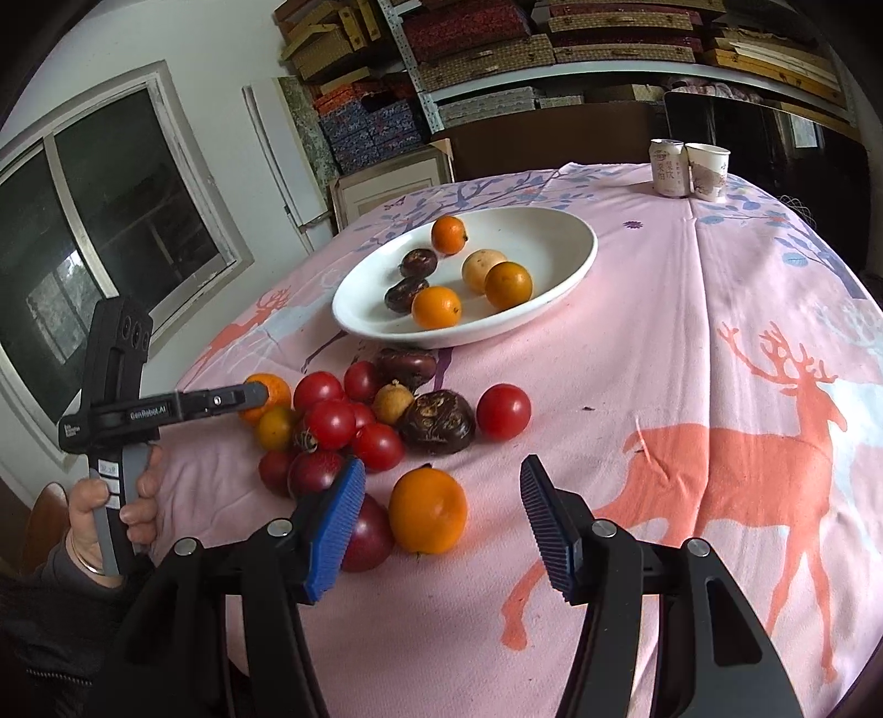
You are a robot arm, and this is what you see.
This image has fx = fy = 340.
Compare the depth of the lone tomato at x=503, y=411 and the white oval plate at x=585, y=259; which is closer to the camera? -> lone tomato
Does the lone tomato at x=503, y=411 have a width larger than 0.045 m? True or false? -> false
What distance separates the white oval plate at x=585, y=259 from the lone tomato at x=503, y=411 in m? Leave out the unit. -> 0.151
